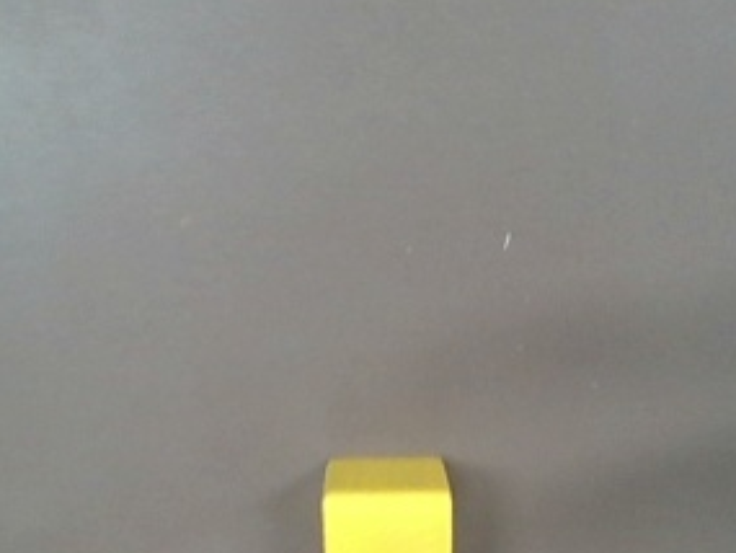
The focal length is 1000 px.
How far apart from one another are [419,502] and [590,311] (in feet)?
0.36

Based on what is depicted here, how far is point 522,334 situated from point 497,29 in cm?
12.2

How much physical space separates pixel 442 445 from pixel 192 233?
13.8 centimetres

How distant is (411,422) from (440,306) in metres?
0.05

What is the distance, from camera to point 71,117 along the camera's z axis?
0.41m

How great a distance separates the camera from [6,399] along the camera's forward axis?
42.3 centimetres

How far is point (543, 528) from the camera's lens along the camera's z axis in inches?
16.93

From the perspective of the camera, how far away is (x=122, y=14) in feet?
1.34

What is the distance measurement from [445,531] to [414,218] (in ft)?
0.42

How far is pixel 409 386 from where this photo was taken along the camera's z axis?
0.42 metres

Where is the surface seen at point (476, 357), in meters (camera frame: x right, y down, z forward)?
(0.045, 0.035, 0.422)

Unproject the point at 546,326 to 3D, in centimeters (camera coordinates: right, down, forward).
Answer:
(7.4, 2.2, 42.1)

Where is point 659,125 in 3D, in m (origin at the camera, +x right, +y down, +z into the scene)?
(0.116, -0.059, 0.413)

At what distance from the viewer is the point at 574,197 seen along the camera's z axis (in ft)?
1.36

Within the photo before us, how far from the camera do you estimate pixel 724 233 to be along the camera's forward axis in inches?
16.44

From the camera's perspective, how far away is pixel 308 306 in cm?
42.0

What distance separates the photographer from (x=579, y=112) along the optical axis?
412 millimetres

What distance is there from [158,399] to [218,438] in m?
0.03
